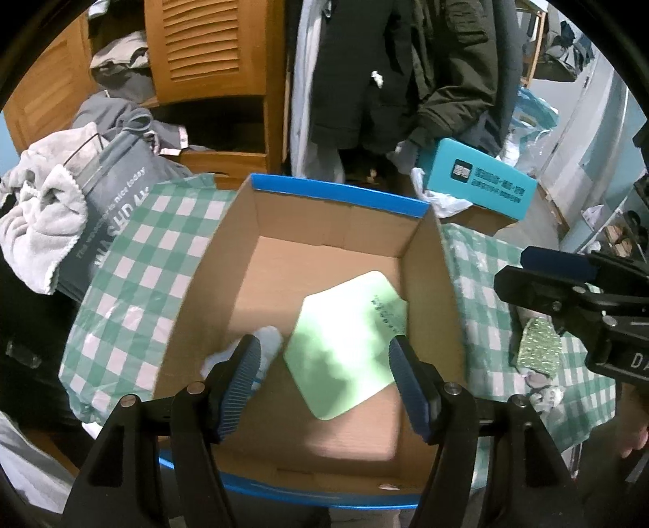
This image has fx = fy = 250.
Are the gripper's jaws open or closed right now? The gripper's jaws are open.
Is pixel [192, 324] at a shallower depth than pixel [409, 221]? yes
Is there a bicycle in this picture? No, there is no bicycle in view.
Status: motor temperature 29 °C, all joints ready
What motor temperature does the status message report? The reported motor temperature is 29 °C.
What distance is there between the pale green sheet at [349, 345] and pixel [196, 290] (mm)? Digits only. 177
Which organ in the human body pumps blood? The heart pumps blood around the body.
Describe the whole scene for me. A robot gripper is above an open cardboard box with blue edging, which sits on a green and white checked cloth and holds a pale green piece and a small light-coloured item. Behind it are a wooden cabinet with louvred doors, hanging dark clothes and a teal box. A grey bag and some light-coloured fabric are piled on the left.
